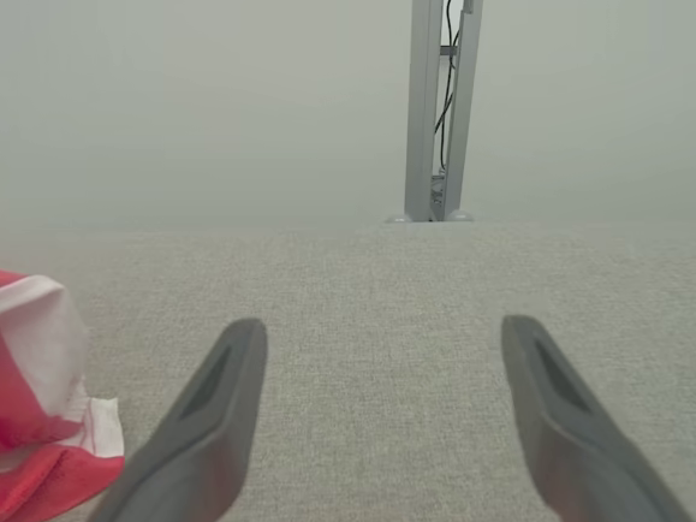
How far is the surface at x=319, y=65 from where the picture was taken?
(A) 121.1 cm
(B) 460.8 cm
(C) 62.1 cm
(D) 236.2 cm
C
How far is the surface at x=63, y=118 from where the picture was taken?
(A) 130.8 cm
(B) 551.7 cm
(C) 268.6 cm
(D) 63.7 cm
D
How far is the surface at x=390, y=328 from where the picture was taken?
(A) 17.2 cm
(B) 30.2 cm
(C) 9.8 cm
B
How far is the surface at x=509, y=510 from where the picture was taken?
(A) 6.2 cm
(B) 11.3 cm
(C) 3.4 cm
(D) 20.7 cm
D
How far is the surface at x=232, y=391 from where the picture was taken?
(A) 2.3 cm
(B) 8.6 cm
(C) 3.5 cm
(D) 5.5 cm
B
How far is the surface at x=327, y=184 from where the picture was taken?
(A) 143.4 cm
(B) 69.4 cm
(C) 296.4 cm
B
